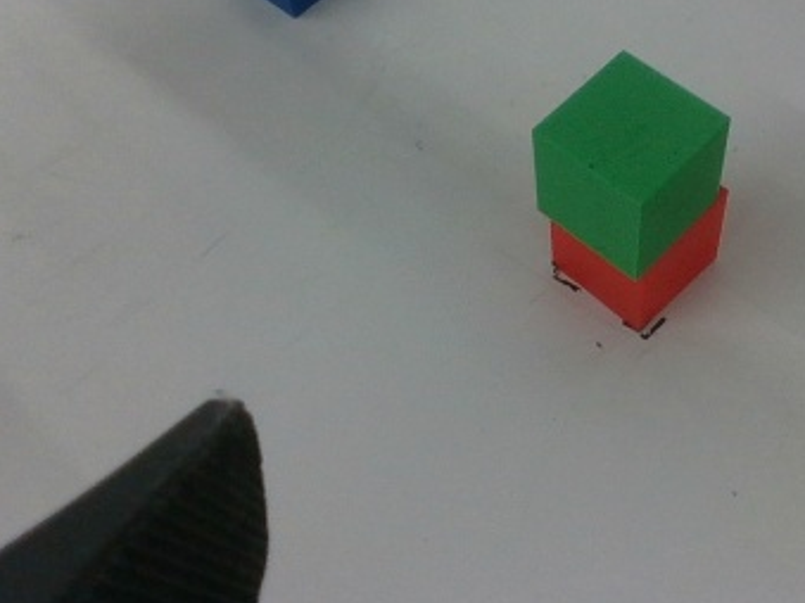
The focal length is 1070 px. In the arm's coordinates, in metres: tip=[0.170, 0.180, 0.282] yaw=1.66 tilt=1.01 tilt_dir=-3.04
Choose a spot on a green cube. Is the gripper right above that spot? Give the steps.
Green cube: at (630, 153)
Where the gripper would land: below the image
Error right in the image ≈ 0.023 m
Error up in the image ≈ 0.194 m
Image right, in the arm's axes = (cos(yaw), sin(yaw)) = (cos(1.66), sin(1.66)) = (-0.089, 0.996)
Image up, in the arm's axes = (-sin(yaw), cos(yaw)) = (-0.996, -0.089)
Move = error right · image right + error up · image up = 0.023 · (-0.089, 0.996) + 0.194 · (-0.996, -0.089) = (-0.195, 0.006) m
Target = tip + move = (0.170, 0.180) + (-0.195, 0.006) = (-0.025, 0.186) m
Distance to move = √((-0.195)² + 0.006²) = 0.195 m
Lined up (within 0.02 m)? 0.195 ≥ 0.02, so no
